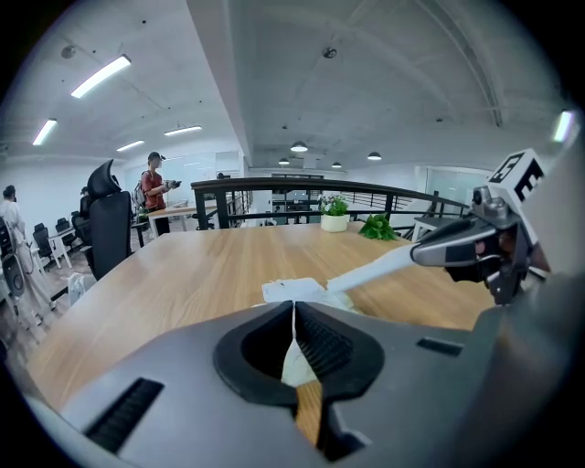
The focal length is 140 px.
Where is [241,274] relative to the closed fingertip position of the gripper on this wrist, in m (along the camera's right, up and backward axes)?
(-0.132, -0.046, -0.214)

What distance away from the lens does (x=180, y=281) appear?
278 mm

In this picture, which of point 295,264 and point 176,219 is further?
point 176,219

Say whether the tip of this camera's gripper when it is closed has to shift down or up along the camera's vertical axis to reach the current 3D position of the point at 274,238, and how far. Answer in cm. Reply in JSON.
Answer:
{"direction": "up", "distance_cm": 3.9}

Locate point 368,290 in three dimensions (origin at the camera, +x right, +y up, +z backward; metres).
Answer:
(0.169, -0.123, -0.270)

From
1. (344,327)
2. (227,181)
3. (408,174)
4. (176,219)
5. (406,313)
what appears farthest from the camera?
(408,174)

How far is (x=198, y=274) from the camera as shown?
0.310 meters

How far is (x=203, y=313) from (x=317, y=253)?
347 mm

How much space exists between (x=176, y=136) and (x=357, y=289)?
19.427 ft

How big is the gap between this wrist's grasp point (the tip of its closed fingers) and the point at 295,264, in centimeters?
26.8

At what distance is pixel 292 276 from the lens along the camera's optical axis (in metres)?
0.324

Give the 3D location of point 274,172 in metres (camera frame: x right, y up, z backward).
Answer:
(-0.778, 2.807, -5.879)

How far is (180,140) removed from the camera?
3.333 metres

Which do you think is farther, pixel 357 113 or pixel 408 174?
pixel 408 174

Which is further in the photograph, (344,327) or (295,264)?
(295,264)

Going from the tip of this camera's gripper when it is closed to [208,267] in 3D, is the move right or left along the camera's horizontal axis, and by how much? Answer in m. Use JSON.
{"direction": "left", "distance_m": 0.239}

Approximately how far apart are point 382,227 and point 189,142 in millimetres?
5733

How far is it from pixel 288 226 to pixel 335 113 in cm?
440.7

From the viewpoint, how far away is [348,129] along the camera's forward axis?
384.7 centimetres

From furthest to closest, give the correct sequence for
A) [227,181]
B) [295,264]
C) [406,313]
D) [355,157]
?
[355,157], [227,181], [295,264], [406,313]

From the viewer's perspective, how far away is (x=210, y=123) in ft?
10.601

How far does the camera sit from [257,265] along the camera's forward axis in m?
0.366

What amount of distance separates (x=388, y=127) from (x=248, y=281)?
18.893 ft

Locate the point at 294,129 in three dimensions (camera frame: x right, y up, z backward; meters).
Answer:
(0.093, 3.550, -3.999)

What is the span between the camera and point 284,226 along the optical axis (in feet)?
2.357

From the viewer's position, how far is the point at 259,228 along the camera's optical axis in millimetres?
667

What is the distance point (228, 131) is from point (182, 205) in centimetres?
346.3
